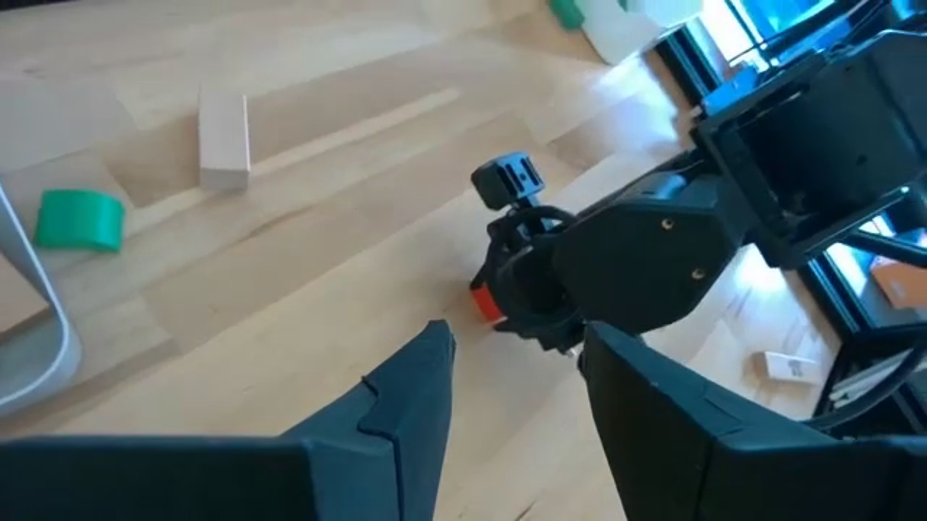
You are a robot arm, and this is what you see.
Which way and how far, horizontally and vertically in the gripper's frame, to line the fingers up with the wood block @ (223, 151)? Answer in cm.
16.8 left and 2.2 up

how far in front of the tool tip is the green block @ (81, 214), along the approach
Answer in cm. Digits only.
15.8

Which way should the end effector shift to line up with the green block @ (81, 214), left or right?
left

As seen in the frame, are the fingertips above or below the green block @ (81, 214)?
Below

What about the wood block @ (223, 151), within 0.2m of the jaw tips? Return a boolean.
False

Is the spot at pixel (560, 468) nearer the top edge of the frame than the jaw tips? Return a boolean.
False

